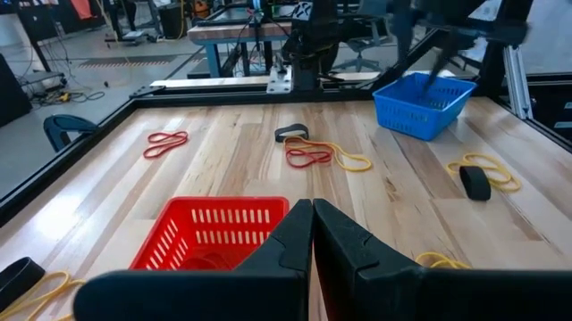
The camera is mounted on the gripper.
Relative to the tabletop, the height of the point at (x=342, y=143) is 0 inches.
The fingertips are 6 inches off the tabletop.
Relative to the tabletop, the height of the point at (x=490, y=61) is 3 inches.
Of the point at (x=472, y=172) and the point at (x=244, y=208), the point at (x=244, y=208) is higher.
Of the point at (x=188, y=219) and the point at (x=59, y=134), the point at (x=188, y=219) is higher.
